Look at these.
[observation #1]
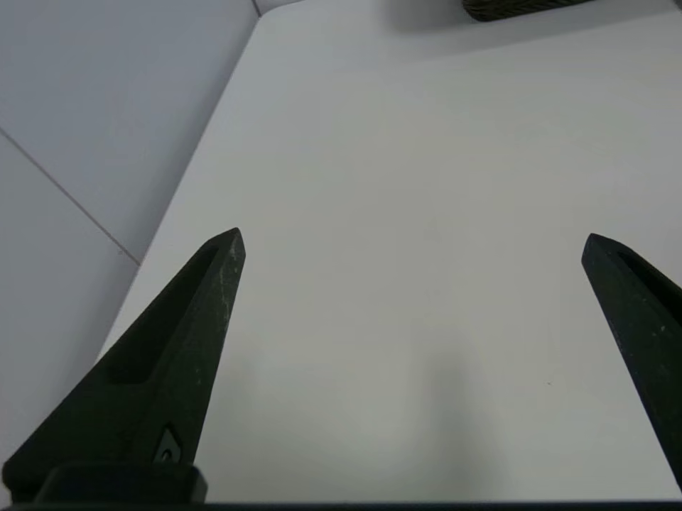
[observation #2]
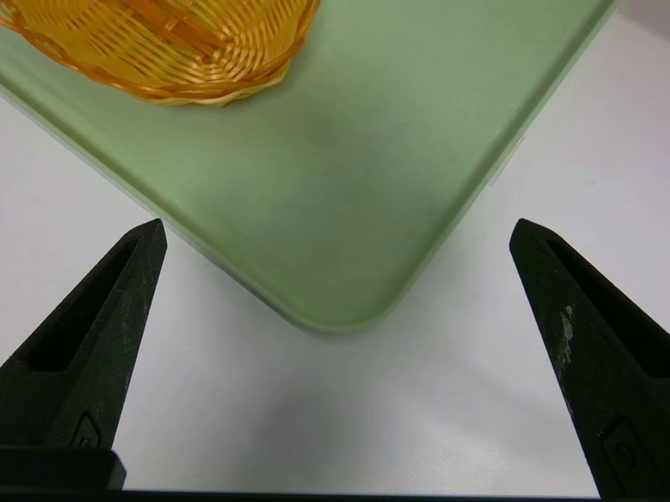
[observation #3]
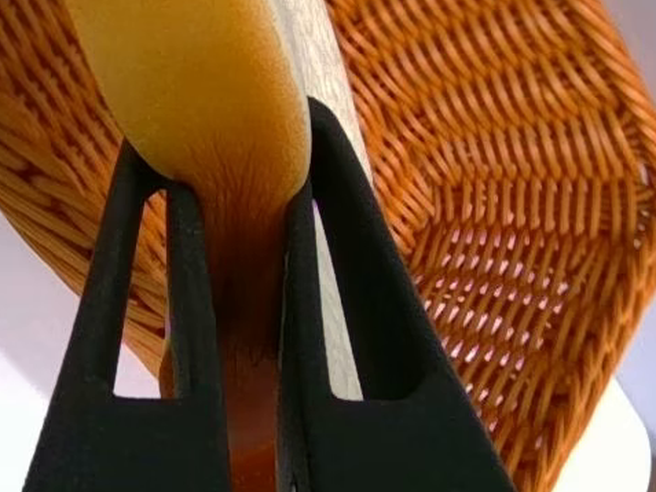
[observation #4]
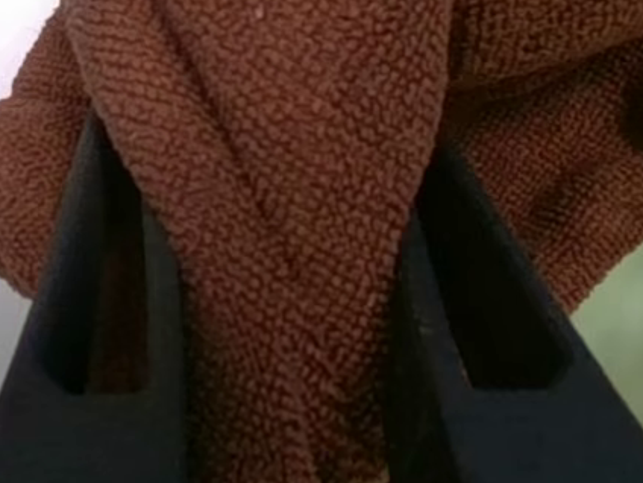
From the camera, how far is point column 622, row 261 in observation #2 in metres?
about 0.222 meters
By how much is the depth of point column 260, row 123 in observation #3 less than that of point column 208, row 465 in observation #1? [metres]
0.131 meters
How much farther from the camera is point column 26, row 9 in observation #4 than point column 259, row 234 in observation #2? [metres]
0.034 meters
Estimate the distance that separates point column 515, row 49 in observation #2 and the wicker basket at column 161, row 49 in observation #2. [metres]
about 0.183 meters
